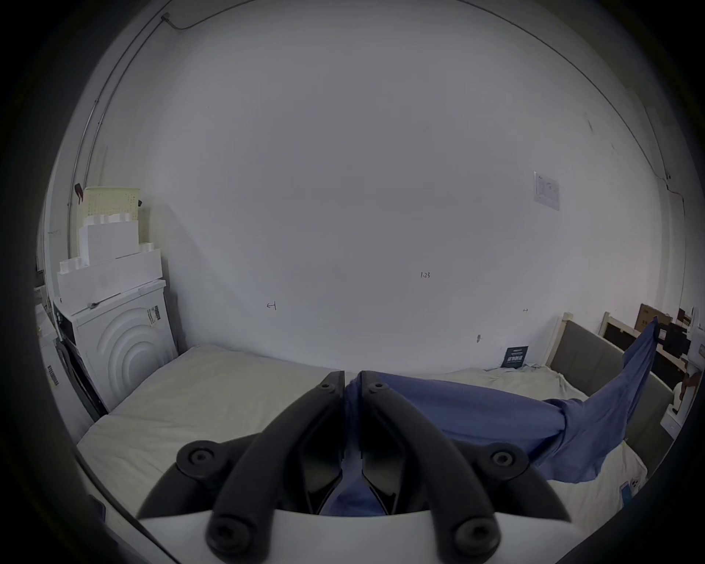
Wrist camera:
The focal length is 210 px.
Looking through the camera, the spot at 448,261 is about eighty centimetres away.
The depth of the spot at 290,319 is eighty-nine centimetres.
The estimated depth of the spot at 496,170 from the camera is sixty-nine centimetres.
